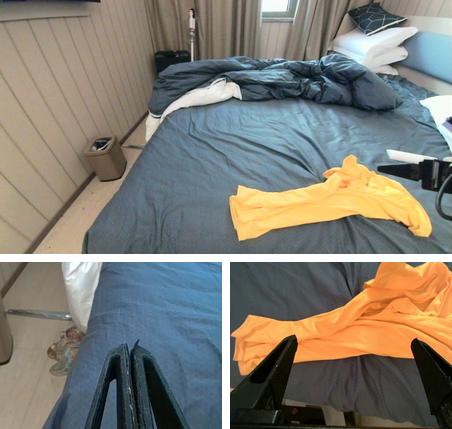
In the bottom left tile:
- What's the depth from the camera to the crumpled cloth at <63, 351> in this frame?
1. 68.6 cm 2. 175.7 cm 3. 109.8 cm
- 3
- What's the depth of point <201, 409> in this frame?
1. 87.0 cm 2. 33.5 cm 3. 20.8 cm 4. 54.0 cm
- 2
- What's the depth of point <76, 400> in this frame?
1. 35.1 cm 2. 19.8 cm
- 1
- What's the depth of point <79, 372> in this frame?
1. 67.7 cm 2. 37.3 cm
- 2
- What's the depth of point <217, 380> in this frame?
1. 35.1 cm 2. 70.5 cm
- 1
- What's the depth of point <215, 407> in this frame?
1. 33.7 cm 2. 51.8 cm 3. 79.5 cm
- 1
